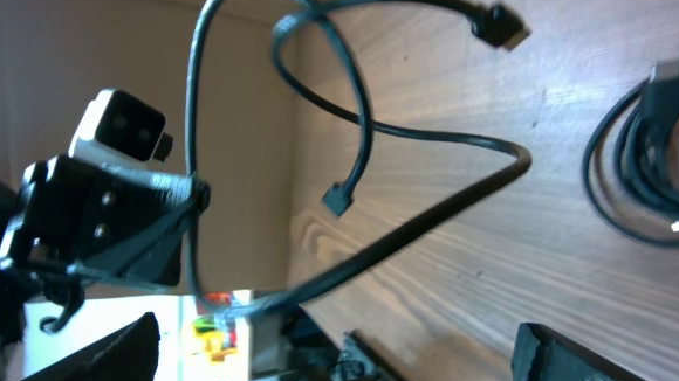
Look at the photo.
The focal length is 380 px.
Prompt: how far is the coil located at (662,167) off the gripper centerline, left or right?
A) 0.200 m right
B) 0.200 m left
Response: A) 0.200 m right

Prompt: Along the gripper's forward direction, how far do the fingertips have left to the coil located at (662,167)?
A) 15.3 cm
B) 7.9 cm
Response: A) 15.3 cm

